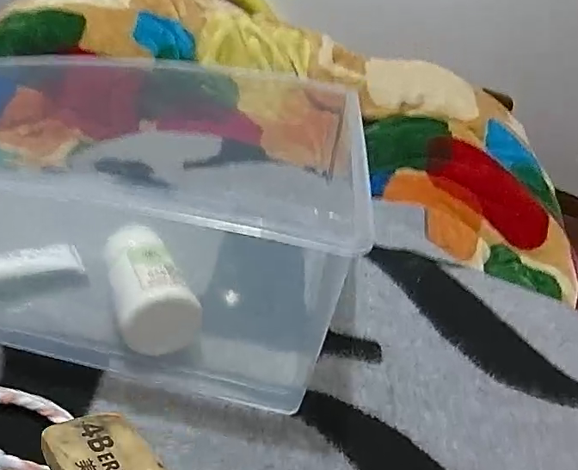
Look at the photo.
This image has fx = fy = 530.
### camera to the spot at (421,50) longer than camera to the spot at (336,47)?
Yes.

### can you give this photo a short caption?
white bottle in a box on a bed

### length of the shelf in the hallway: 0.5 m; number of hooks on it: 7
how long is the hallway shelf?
0.5 m

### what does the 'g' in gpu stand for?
graphics

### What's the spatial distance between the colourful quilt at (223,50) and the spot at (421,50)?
Straight line: 102.8 cm.

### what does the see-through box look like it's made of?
it looks like it's made of clear plastic.

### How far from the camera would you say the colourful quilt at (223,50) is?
That's 77.4 cm.

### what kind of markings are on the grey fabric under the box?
it has bold, curvy black stripes on it.

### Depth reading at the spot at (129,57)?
The spot at (129,57) sits about 68.5 cm away.

